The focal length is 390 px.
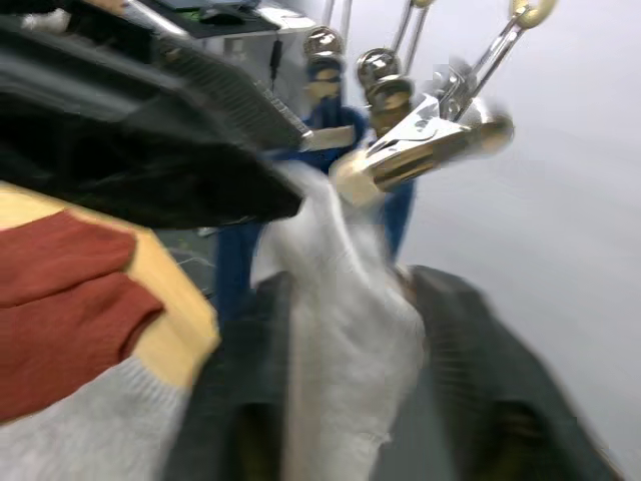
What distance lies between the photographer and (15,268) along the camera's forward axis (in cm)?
29.5

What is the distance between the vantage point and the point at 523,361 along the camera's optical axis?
0.222ft

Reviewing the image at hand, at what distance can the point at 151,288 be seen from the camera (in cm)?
31.4

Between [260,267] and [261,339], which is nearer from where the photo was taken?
[261,339]

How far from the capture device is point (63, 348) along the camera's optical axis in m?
0.258

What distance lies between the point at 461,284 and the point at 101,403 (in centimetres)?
24.3

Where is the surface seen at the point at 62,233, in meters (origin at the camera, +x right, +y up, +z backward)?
(-0.218, 0.003, -0.328)

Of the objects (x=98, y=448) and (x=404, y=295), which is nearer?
(x=404, y=295)

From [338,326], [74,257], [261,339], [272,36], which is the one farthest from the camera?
[272,36]

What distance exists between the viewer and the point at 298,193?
0.093 meters

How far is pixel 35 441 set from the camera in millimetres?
215

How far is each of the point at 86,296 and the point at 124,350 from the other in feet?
0.181

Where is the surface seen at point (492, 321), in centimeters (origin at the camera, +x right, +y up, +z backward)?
(3.3, -1.6, -7.6)

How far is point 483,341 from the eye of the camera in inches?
2.79

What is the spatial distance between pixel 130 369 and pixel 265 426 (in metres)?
0.237

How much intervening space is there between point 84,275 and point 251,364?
0.292m

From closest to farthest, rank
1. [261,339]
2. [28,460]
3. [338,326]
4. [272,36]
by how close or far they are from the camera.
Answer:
[261,339], [338,326], [28,460], [272,36]

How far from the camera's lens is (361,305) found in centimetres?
9.6

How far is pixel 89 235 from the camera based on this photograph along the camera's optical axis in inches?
13.02

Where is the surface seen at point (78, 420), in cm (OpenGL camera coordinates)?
(-14.3, -10.7, -22.8)

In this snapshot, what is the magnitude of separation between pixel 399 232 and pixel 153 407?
208mm

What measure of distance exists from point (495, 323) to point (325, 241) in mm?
42
